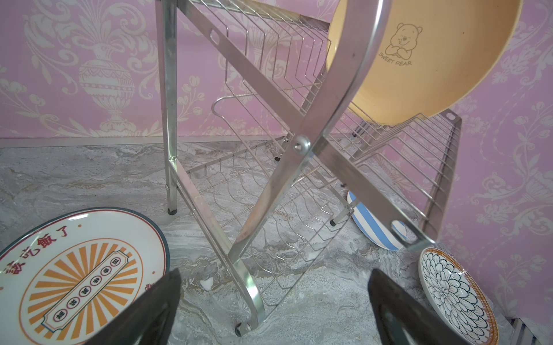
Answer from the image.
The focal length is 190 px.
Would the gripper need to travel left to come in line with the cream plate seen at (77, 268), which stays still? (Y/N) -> Y
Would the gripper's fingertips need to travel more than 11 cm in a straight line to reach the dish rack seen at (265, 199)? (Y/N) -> N
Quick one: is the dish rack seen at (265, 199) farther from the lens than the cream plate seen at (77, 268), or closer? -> Closer
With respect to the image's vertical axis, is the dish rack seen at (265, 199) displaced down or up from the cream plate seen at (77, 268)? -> Up
